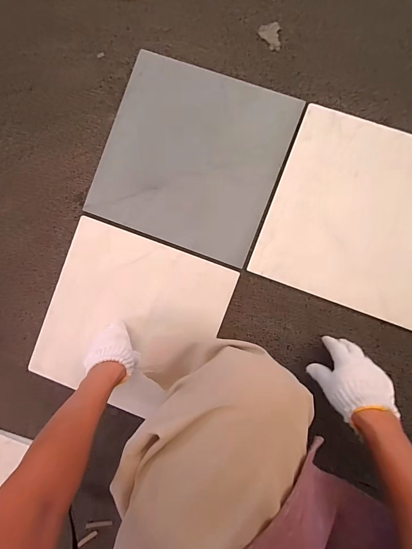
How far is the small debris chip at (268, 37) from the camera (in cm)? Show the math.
Opposite edges: (273, 21), (273, 51)
Physical size: about 5.2 cm
Apparent size = 51 - 21 = 30 px
Focal length: about 330 px
Depth = focal length * physical size / apparent size = 330 * 5.2 / 30 = 57.2 cm
